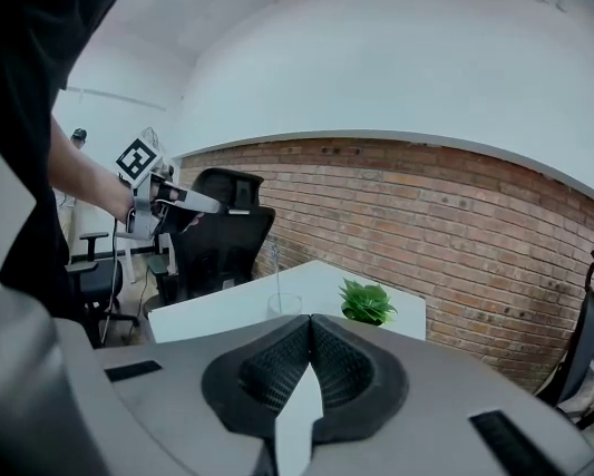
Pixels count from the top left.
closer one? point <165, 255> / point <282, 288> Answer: point <282, 288>
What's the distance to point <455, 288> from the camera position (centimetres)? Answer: 55.3 centimetres
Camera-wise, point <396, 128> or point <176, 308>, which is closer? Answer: point <176, 308>
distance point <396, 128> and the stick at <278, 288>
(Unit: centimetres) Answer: 78.3 centimetres
